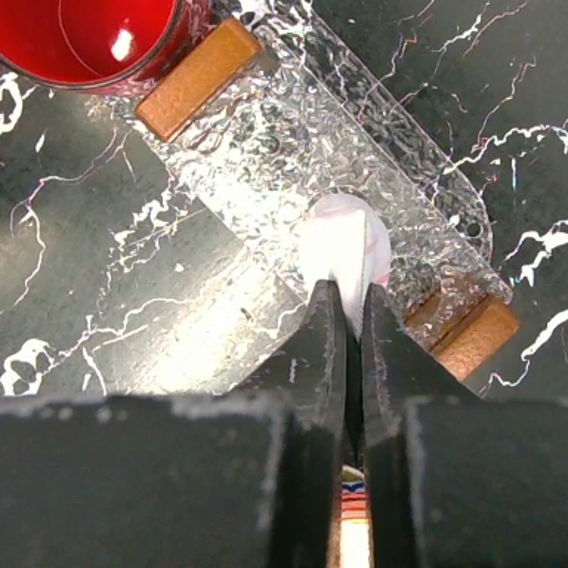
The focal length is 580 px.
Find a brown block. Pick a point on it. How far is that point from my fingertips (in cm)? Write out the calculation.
Where the fingertips would meet: pixel (356, 299), depth ≈ 14.9 cm
Brown block: pixel (231, 46), depth ≈ 24.2 cm
Forward = object depth − fingertip depth = 24.2 − 14.9 = 9.3 cm
Right of the fingertips ≈ -5.4 cm
Down from the fingertips ≈ -9.3 cm
Distance = √(forward² + right² + down²) = √(9.3² + (-5.4)² + (-9.3)²) = 14.2 cm
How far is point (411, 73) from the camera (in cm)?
32.9
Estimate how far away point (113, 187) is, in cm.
32.6
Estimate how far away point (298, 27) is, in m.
0.32
